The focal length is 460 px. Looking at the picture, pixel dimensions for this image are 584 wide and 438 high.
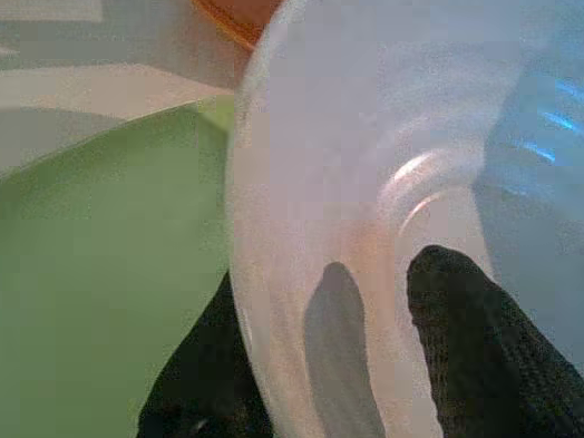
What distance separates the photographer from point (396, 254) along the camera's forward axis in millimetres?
122

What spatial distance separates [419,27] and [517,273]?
7.6 cm

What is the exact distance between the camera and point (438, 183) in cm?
13.3

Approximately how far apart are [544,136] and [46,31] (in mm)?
230

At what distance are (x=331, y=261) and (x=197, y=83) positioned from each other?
14.5 centimetres

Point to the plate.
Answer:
(60,283)

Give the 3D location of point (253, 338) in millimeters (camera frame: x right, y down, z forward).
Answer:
(-6, 18, 68)

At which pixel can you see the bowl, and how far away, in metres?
(450, 138), 0.132 metres

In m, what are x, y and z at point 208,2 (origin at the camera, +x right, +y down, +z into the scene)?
(-0.041, -0.105, 0.225)

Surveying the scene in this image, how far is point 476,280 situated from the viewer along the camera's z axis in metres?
0.080

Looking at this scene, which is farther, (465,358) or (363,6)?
(363,6)

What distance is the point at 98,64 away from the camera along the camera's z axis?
220 millimetres

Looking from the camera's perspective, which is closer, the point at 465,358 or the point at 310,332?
the point at 465,358

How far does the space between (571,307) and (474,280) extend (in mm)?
72

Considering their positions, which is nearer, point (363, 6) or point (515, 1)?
point (363, 6)

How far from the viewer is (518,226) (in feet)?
0.447

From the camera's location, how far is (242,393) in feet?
0.205

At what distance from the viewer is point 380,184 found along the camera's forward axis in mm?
124

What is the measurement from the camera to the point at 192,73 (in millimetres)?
225
